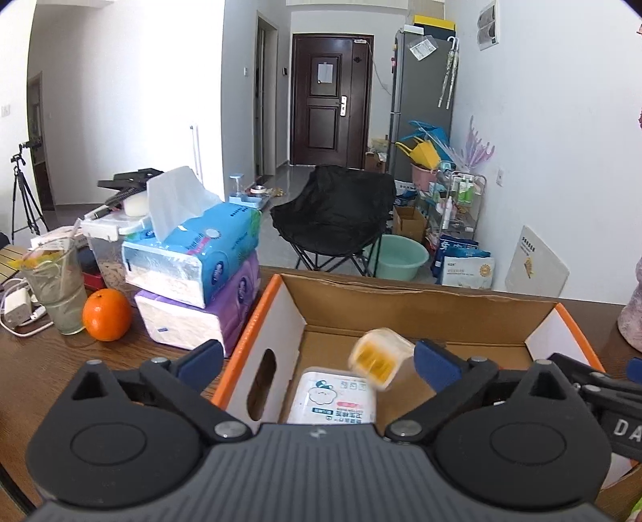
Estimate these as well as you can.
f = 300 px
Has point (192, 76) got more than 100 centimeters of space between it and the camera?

yep

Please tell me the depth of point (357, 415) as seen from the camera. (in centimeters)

approx. 18.9 centimeters

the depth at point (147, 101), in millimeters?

approx. 2072 millimeters

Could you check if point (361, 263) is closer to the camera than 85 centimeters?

nope

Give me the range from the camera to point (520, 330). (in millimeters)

approx. 286 millimeters

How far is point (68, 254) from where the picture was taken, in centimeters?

approx. 26.2 centimeters

